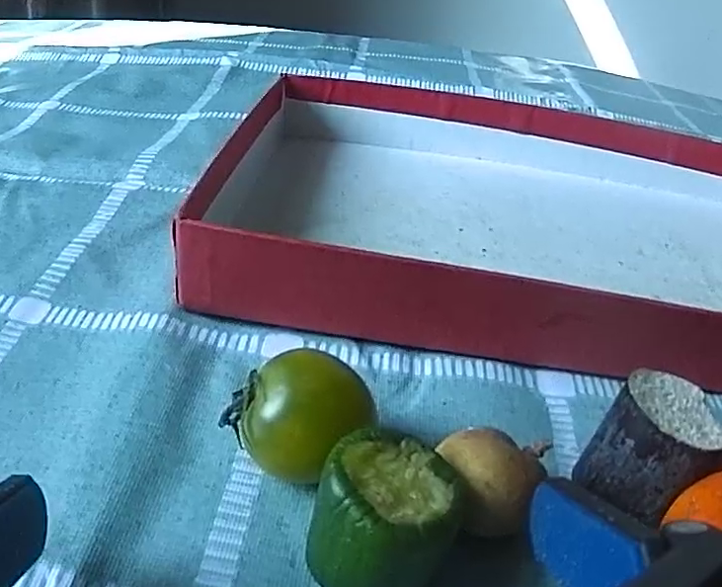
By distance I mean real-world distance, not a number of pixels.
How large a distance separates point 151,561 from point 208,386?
0.221 ft

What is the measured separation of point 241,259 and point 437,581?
11.6cm

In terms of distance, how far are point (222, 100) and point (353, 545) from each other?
0.350 meters

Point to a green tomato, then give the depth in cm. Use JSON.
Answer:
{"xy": [307, 412], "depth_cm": 17.6}

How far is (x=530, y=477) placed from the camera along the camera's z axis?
0.170m

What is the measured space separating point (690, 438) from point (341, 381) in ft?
0.301

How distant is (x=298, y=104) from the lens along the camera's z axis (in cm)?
38.7

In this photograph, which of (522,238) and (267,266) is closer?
(267,266)

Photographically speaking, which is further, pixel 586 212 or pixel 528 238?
pixel 586 212

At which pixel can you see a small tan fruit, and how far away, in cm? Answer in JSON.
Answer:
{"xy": [487, 481], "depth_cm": 16.6}

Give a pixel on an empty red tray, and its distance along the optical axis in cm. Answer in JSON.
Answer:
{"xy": [559, 326], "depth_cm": 22.8}

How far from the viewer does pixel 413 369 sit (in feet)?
0.776

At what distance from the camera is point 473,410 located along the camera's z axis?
0.221m

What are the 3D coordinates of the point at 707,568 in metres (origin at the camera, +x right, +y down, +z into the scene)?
(0.044, 0.034, 0.080)

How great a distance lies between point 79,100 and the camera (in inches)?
16.72

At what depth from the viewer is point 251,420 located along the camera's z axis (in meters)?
0.180

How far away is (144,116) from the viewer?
405 mm

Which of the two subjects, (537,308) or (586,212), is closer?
(537,308)

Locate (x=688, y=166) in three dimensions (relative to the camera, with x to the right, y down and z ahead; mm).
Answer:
(187, -71, 385)

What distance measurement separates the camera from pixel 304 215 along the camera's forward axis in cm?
31.5
